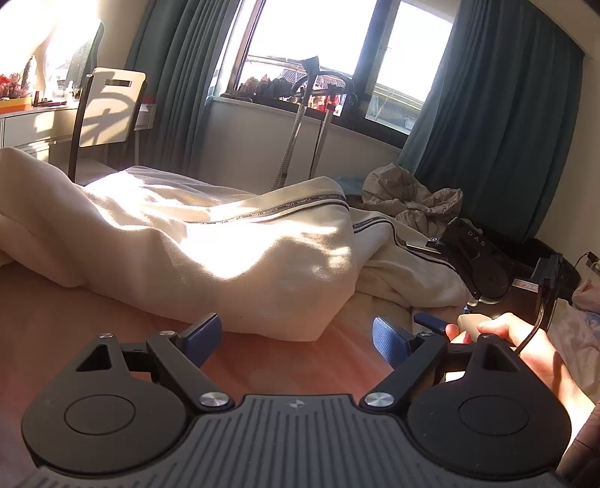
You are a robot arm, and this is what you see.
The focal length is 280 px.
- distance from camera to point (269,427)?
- It's 0.051 metres away.
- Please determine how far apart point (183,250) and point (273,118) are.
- Somewhere around 1.477 metres.
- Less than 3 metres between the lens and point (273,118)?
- yes
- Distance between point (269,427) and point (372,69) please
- Just about 1.860 metres.
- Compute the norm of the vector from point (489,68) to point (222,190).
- 1.739 metres
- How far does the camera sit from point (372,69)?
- Roughly 1.427 metres.
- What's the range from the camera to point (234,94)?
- Point (234,94) sits about 1.548 metres away.
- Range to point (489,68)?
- Roughly 1.117 metres.
